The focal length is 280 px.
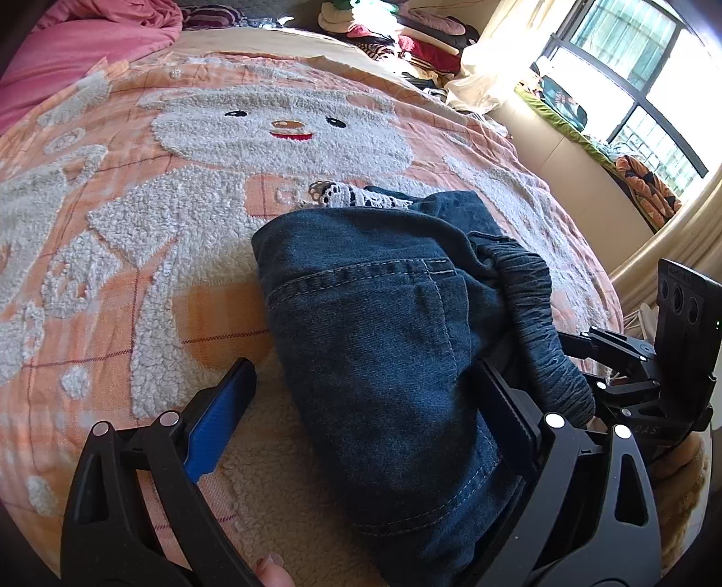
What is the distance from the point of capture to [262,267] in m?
0.112

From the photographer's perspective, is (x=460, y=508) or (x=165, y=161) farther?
(x=165, y=161)

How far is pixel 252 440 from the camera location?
9.5 centimetres

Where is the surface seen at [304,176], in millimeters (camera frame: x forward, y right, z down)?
(200, -43, -86)

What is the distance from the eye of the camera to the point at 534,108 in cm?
122.3

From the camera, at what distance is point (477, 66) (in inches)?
48.37

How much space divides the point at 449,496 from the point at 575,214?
1757 millimetres

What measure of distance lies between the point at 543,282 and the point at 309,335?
4.47 inches

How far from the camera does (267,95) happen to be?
25.2cm

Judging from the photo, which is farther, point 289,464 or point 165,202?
point 165,202

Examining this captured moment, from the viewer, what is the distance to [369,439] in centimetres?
7.8

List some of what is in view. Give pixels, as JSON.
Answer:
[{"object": "window", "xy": [640, 86]}]

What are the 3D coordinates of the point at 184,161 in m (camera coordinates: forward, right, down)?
(0.167, -0.135, -0.097)

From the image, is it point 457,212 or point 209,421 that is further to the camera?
point 457,212

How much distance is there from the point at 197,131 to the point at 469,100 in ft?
5.579

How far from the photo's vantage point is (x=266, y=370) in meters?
0.113

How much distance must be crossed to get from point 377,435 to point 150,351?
103 millimetres

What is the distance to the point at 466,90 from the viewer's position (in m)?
1.316
